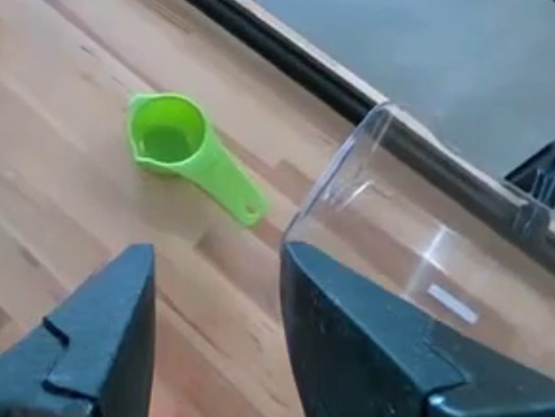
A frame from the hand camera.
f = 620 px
Looking at this photo, is point column 87, row 377 or point column 181, row 116 farther from where the picture was taken? -> Point column 181, row 116
Looking at this photo, is point column 473, row 383 or point column 279, row 147 farther from where the picture was taken? -> Point column 279, row 147
So how far away from us is point column 4, row 45 in this picture? -> 53.4 cm
In this image, is point column 210, row 204 over 100 cm away from the camera? Answer yes or no. -> No
How far is point column 473, row 383 away from point column 181, row 116? -> 47.1 cm
